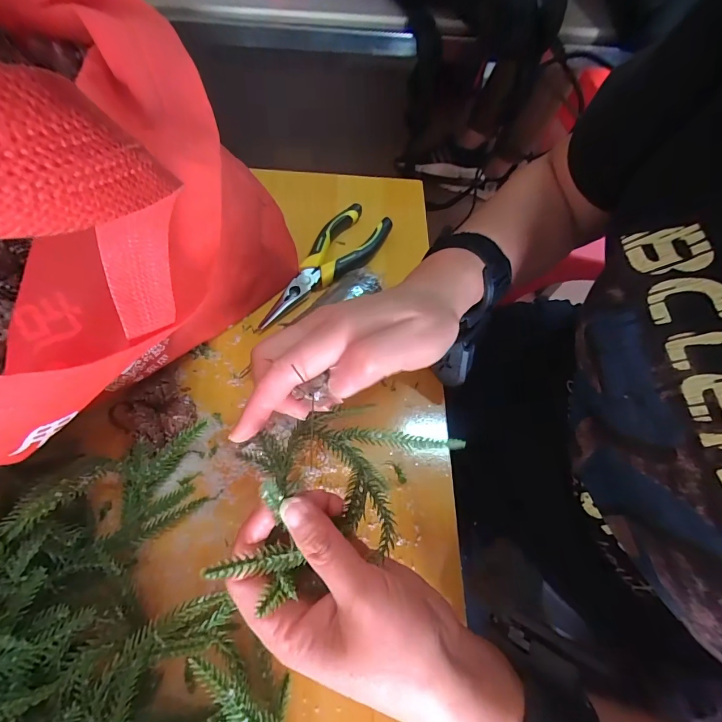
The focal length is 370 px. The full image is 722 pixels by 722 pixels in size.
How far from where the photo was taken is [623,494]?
0.202 m

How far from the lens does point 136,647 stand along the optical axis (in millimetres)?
188

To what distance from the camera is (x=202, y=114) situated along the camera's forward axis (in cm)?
22.6

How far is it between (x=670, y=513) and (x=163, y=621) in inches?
9.75

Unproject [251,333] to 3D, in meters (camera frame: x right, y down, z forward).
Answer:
(-0.094, -0.024, 0.311)

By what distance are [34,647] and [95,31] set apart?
1.159 ft

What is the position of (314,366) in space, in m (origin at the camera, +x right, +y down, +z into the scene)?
(-0.023, 0.002, 0.182)

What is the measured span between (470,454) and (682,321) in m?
0.204

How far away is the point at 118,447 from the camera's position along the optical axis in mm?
263

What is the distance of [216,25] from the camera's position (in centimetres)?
44.9

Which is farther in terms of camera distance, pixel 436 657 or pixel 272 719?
pixel 272 719

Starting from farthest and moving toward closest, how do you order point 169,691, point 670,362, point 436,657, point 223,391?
point 223,391 → point 169,691 → point 670,362 → point 436,657

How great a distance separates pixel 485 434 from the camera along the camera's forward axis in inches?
14.33

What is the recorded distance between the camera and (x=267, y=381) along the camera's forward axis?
0.179m

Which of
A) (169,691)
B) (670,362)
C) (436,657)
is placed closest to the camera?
(436,657)

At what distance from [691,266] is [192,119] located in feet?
0.952

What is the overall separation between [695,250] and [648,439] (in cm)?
9.4

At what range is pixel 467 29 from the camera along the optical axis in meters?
0.493

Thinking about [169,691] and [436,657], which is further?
[169,691]

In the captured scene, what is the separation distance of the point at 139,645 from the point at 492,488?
275 millimetres

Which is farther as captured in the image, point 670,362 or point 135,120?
point 135,120

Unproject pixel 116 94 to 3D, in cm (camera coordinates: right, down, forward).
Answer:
(-16.0, -17.4, 22.9)

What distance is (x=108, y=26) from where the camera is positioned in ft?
0.734
